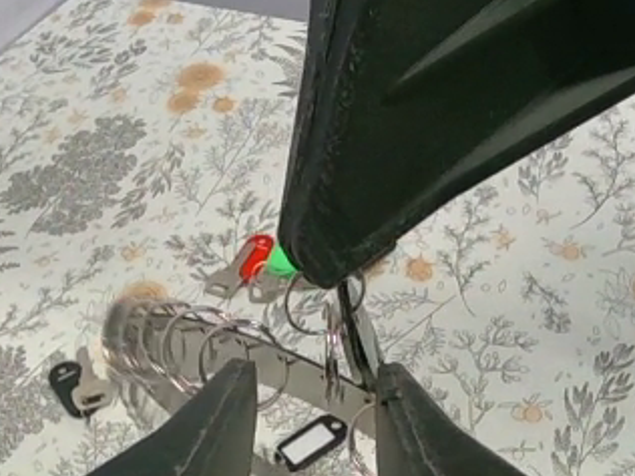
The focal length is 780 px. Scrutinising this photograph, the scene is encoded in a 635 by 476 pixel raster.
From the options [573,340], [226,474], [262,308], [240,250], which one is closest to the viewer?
[226,474]

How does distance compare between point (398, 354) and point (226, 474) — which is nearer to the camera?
point (226, 474)

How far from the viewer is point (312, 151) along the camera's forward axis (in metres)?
0.142

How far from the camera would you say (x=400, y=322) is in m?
0.516

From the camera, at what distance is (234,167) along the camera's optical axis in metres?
0.647

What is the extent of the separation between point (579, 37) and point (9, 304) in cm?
50.0

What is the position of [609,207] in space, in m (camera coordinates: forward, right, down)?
(0.576, 0.216, -0.022)

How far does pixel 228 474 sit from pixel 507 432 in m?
0.374

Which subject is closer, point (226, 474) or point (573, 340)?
point (226, 474)

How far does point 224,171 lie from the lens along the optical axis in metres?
0.644

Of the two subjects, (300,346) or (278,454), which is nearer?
(278,454)

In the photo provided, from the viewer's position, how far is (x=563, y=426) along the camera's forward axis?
0.451m

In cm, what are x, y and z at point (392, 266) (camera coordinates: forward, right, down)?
(55.3, 5.3, 2.0)

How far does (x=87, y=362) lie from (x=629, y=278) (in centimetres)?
36.9

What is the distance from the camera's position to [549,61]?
14.9cm

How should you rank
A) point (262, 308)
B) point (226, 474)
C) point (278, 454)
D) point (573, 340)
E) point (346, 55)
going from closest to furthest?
1. point (226, 474)
2. point (346, 55)
3. point (278, 454)
4. point (573, 340)
5. point (262, 308)

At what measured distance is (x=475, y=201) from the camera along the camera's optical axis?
59.2 cm

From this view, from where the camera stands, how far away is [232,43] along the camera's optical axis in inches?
30.93

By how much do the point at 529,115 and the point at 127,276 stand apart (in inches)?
18.06

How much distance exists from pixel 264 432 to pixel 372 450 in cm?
6.6

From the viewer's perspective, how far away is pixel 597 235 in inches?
21.91

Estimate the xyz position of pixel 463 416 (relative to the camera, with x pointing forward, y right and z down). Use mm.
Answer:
(462, 87, 107)

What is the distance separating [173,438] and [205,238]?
1.617 feet
